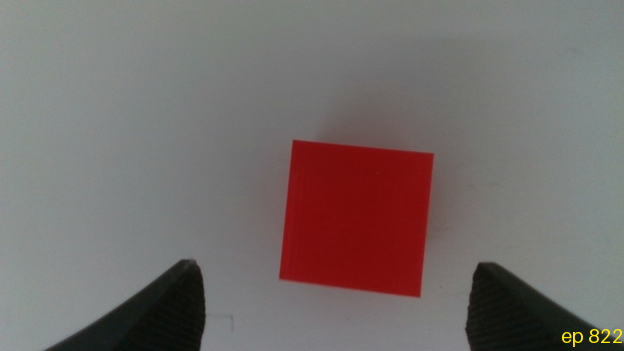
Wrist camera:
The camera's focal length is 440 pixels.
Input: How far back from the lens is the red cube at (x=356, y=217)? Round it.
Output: 16 centimetres
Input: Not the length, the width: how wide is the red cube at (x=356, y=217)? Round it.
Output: 5 centimetres
